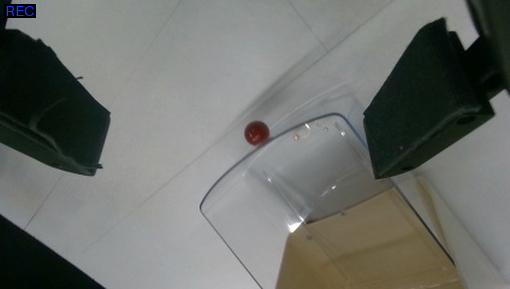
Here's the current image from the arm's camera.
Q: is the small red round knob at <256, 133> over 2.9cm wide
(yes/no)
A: no
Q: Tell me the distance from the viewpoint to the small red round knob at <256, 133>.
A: about 17.2cm
